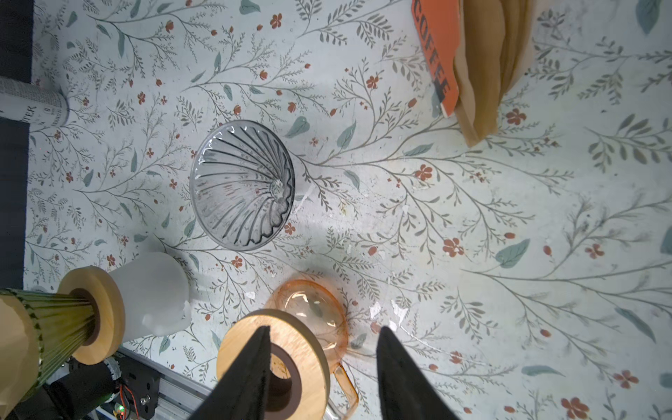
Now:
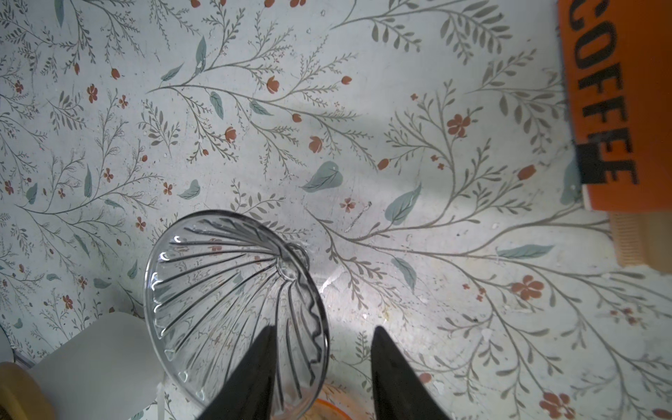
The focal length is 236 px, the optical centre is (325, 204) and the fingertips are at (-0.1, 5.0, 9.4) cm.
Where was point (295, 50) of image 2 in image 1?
[276, 52]
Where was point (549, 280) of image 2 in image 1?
[434, 165]
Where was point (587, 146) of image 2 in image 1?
[435, 80]
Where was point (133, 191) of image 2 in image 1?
[168, 161]
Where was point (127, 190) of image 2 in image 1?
[163, 161]
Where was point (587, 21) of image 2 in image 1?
[419, 16]
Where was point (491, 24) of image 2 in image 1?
[382, 25]
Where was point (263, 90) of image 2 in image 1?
[257, 78]
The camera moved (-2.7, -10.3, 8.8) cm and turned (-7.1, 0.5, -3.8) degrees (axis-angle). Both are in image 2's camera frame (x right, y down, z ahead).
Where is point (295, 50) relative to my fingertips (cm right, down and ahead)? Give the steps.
Match in image 1: (276, 52)
Lens distortion: small, but non-square pixels can throw off triangulation
Depth by eye ≈ 17.6 cm
Right of the camera ≈ -2.2 cm
Down from the camera ≈ -10.8 cm
Offset = (right, down, depth) - fingertips = (-2.2, -10.8, 17.6) - (-0.1, 5.0, 9.4) = (-2.1, -15.8, 8.2) cm
Between the fingers? no
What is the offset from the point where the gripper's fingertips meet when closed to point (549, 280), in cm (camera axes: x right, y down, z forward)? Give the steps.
Match in image 1: (434, 165)
Lens distortion: small
With the camera's turn undone = (434, 165) rotated by (7.1, -0.5, 3.8) degrees = (438, 142)
Disparity in y = 142 - 280 = -138 px
Pixels from centre = 142 - 204 = -62 px
Depth = (focal length · move down - pixels from centre · move ahead) / disparity = (236 · (-10.3) - (-62) · 8.8) / (-138) = (-2430.8 - (-545.6)) / (-138) = -1885.2 / (-138) = 13.7 cm
Right of the camera ≈ 13.1 cm
Down from the camera ≈ 4.1 cm
Offset = (right, down, depth) - fingertips = (13.1, 4.1, 13.7) - (-0.1, 5.0, 9.4) = (13.2, -0.9, 4.3) cm
Between the fingers? no
